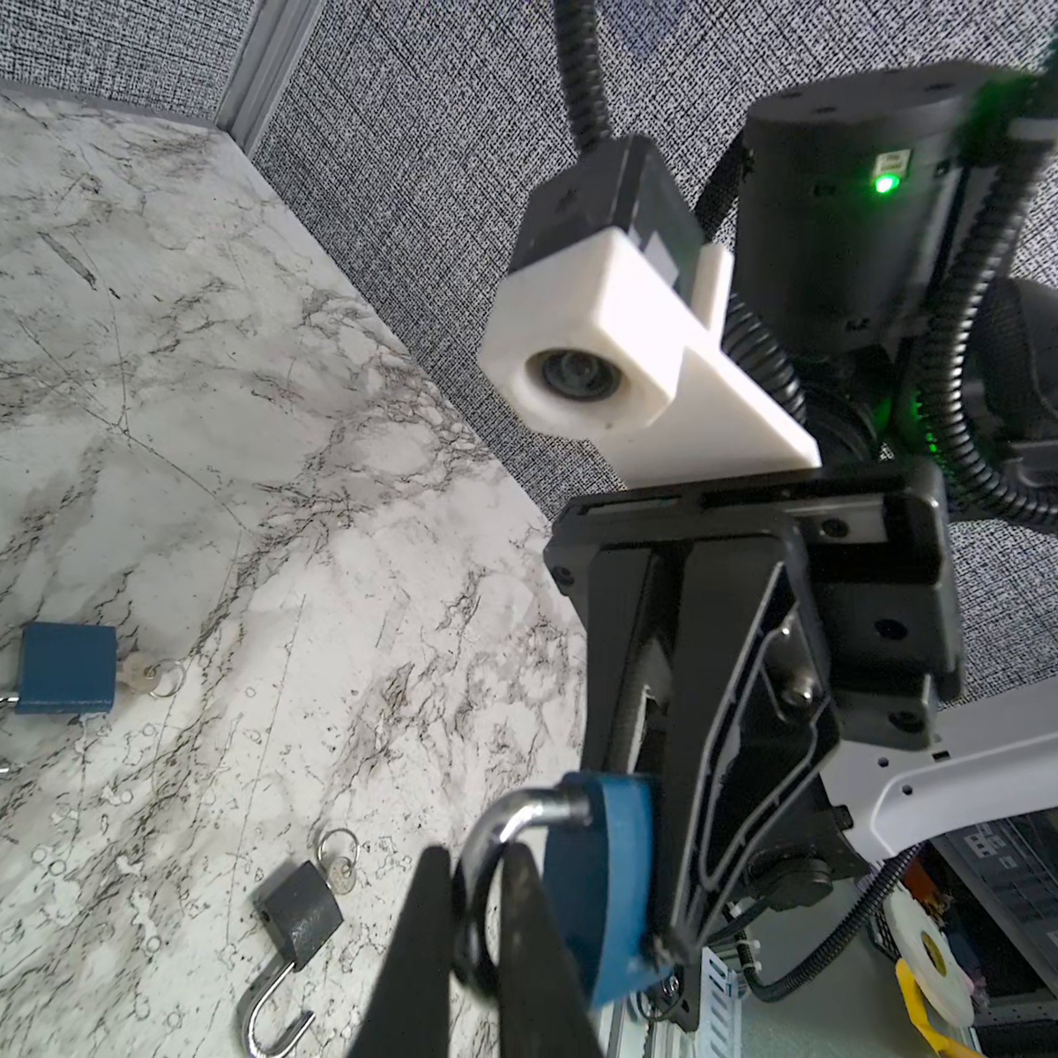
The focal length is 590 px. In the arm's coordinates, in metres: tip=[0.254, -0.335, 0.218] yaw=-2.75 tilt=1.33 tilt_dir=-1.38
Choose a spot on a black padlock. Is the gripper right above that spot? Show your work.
Black padlock: at (301, 916)
Spot straight below the gripper: (77, 1055)
Gap right in the image ≈ 0.070 m
Gap up in the image ≈ 0.050 m
Image right, in the arm's axes = (cos(yaw), sin(yaw)) = (cos(-2.75), sin(-2.75)) = (-0.924, -0.382)
Image up, in the arm's axes = (-sin(yaw), cos(yaw)) = (0.382, -0.924)
Move = gap right × image right + gap up × image up = 0.070 × (-0.924, -0.382) + 0.050 × (0.382, -0.924) = (-0.046, -0.073) m
Target = tip + move = (0.254, -0.335) + (-0.046, -0.073) = (0.208, -0.408) m
Length of the move = √((-0.046)² + (-0.073)²) = 0.086 m
Lined up (within 0.02 m)? 0.086 ≥ 0.02, so no
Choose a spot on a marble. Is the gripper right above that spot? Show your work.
Marble: at (1, 376)
Spot straight below the gripper: (77, 1055)
Gap right in the image ≈ -0.153 m
Gap up in the image ≈ 0.256 m
Image right, in the arm's axes = (cos(yaw), sin(yaw)) = (cos(-2.75), sin(-2.75)) = (-0.924, -0.382)
Image up, in the arm's axes = (-sin(yaw), cos(yaw)) = (0.382, -0.924)
Move = gap right × image right + gap up × image up = -0.153 × (-0.924, -0.382) + 0.256 × (0.382, -0.924) = (0.239, -0.178) m
Target = tip + move = (0.254, -0.335) + (0.239, -0.178) = (0.493, -0.513) m
Length of the move = √(0.239² + (-0.178)²) = 0.298 m
Lined up (within 0.02 m)? 0.298 ≥ 0.02, so no
